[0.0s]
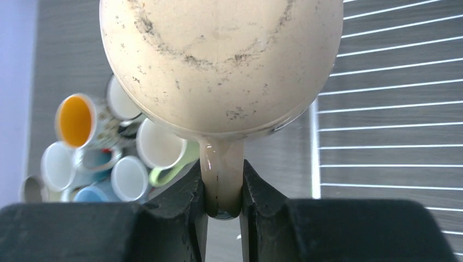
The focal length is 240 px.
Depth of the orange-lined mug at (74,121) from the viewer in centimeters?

~38.9 centimeters.

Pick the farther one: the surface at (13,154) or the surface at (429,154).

The surface at (13,154).

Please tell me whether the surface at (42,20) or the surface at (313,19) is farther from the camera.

The surface at (42,20).

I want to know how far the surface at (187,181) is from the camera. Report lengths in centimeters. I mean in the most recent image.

~9.9 centimeters.

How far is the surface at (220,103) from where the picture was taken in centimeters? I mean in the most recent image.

~7.3 centimeters.

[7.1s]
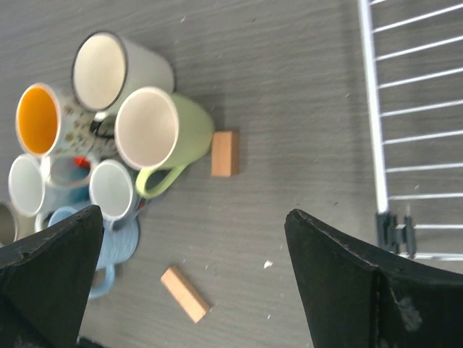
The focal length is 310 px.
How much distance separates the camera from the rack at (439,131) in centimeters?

~29.7 centimeters.

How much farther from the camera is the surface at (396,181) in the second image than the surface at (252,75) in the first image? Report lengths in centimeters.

24.3 centimeters.

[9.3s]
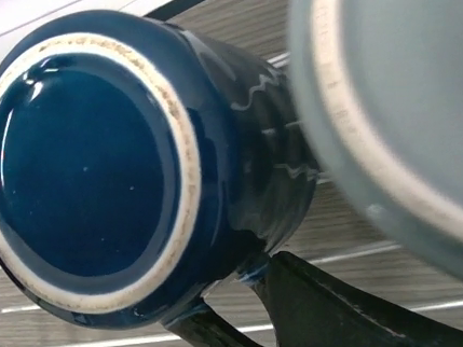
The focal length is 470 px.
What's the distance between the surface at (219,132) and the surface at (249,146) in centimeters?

~0.9 centimeters.

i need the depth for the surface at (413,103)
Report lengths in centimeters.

~8.8 centimeters.

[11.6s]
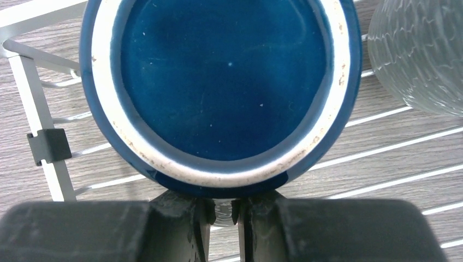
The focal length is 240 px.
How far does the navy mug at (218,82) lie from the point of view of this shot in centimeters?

~8.1 centimeters.

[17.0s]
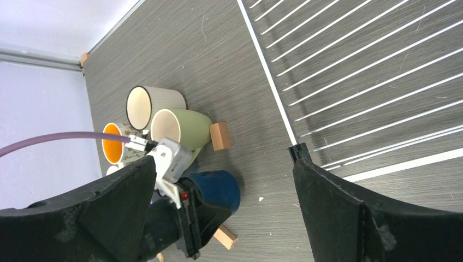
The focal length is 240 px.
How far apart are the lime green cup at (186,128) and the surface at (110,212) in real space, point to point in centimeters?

~31.3 centimeters.

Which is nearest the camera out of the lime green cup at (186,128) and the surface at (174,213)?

The surface at (174,213).

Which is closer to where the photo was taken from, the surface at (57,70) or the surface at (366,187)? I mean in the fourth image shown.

The surface at (57,70).

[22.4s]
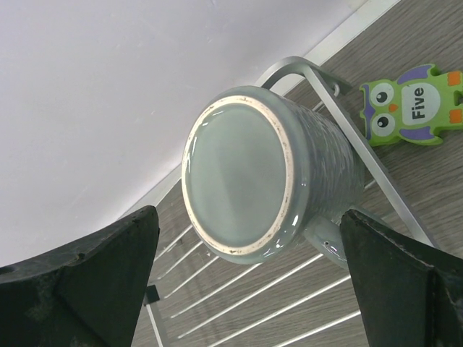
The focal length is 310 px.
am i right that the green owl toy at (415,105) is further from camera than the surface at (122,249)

Yes.

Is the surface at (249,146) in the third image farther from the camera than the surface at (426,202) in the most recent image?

No.

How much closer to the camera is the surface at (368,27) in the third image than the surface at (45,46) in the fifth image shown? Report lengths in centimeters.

63.9 centimeters.

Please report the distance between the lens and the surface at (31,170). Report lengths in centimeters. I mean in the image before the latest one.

~70.3 centimeters.

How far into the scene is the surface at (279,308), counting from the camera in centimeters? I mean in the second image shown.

~36.7 centimeters.

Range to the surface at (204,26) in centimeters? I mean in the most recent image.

~24.1 centimeters.

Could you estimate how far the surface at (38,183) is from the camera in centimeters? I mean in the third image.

~10.8 centimeters.

